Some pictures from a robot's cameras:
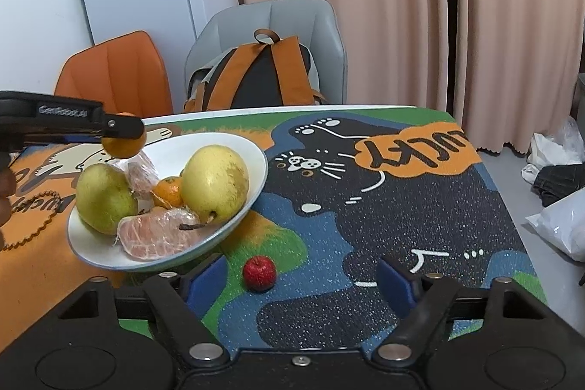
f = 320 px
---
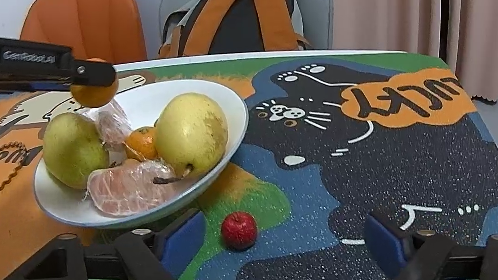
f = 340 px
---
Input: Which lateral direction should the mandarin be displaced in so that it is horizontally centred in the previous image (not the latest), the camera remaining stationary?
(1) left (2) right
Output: 2
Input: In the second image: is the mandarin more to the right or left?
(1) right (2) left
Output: 2
